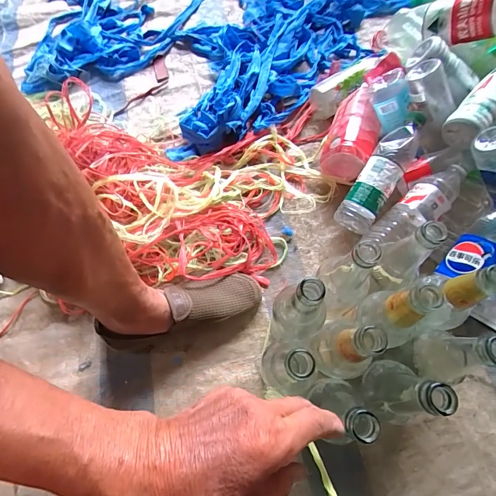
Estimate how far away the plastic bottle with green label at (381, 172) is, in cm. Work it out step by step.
Opposite edges: (412, 123), (345, 228)
Real span ≈ 21.9 cm
Apparent span = √((412 − 345)² + (228 − 123)²) = 125 px
Focal length ≈ 320 px
Distance = focal length × real span ÷ apparent span = 320 × 21.9 ÷ 125 = 56.1 cm
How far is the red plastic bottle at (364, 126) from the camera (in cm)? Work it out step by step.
Opposite edges: (391, 52), (339, 183)
Real span ≈ 27.3 cm
Apparent span = √((391 − 339)² + (183 − 52)²) = 141 px
Distance = focal length × real span ÷ apparent span = 320 × 27.3 ÷ 141 = 62.0 cm
